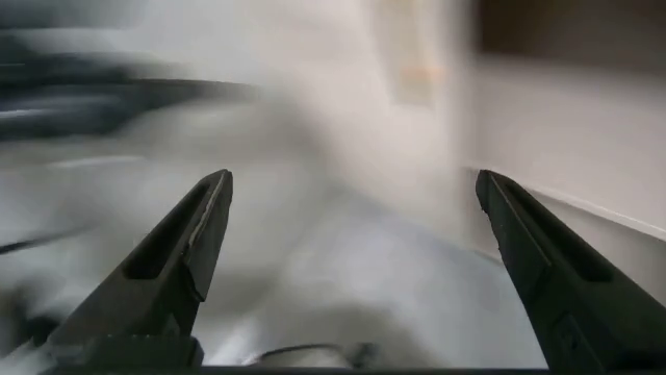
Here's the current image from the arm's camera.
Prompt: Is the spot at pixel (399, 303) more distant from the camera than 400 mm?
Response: Yes

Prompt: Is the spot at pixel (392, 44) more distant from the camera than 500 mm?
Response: No

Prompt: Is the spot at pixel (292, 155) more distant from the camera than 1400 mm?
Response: No

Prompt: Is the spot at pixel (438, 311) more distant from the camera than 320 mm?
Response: Yes

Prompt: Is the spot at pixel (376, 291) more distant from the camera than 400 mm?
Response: Yes

